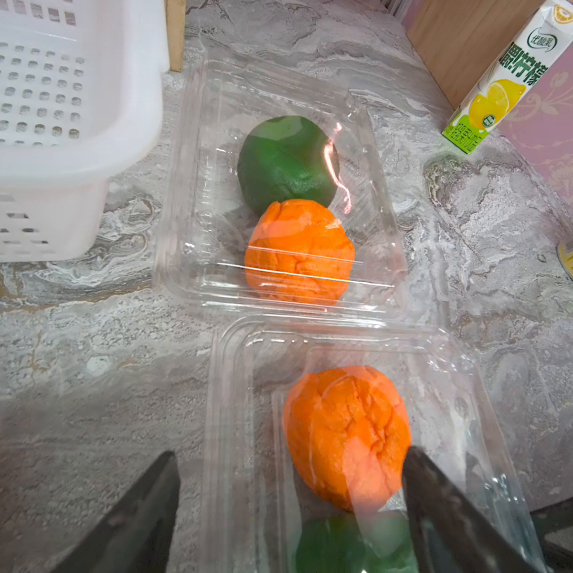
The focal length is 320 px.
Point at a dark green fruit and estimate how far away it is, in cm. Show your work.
Location: (281, 165)
Endpoints: (237, 169), (325, 159)
Size in the image = √((325 − 237)² + (169 − 159)²) = 89 px
Physical size ≈ 6.2 cm
Distance = focal length × physical size ÷ size in the image = 320 × 6.2 ÷ 89 = 22.3 cm
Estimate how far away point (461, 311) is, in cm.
27.6
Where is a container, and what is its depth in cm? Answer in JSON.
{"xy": [262, 508], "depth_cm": 16.3}
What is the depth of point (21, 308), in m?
0.168
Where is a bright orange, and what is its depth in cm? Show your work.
Location: (345, 414)
Endpoints: (290, 453), (409, 428)
Size in the image = √((409 − 290)² + (453 − 428)²) = 122 px
Physical size ≈ 5.9 cm
Distance = focal length × physical size ÷ size in the image = 320 × 5.9 ÷ 122 = 15.5 cm
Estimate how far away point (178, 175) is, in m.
0.242
